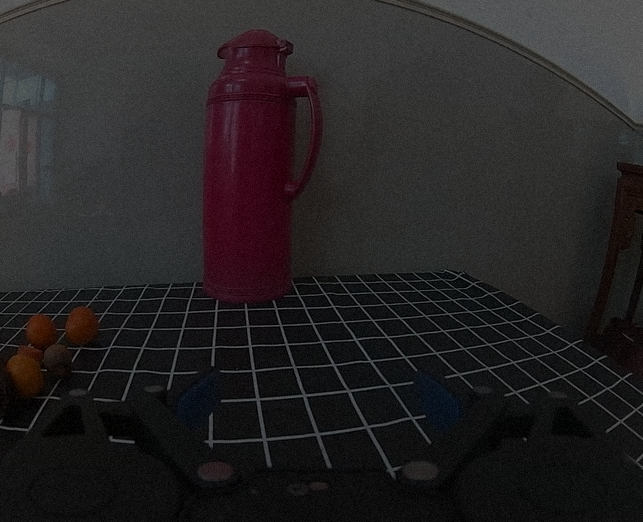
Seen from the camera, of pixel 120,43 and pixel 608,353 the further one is pixel 608,353.
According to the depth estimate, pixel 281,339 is 37.2 centimeters from the camera.
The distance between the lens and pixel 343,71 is 54.3 centimeters.
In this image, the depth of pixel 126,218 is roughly 50.5 centimeters.
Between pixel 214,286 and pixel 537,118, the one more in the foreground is pixel 214,286.
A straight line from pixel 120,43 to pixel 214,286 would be 45.0 centimeters long.
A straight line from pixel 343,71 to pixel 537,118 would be 50.0 centimeters long.
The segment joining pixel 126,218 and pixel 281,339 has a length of 34.5 centimeters.
